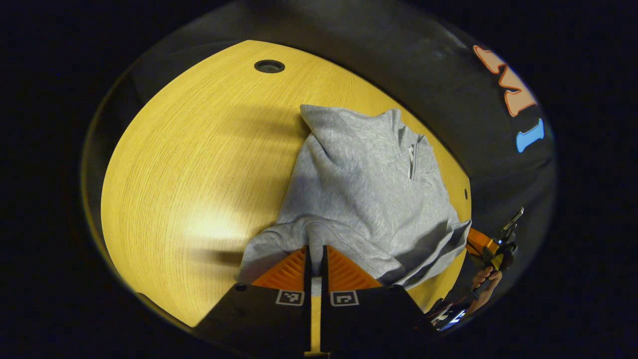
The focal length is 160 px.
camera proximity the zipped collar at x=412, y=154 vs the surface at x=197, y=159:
surface at x=197, y=159
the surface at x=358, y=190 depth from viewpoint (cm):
15.5
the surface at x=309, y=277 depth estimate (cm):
8.6
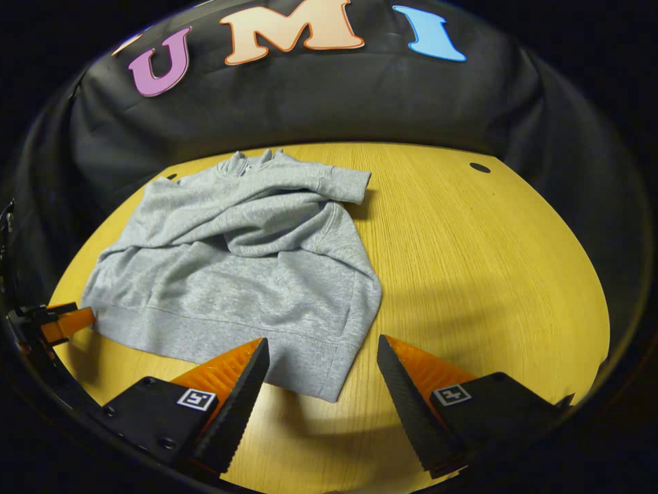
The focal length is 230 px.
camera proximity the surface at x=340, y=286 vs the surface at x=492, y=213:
surface at x=340, y=286
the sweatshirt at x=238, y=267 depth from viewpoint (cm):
22.5
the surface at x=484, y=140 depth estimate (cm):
46.9
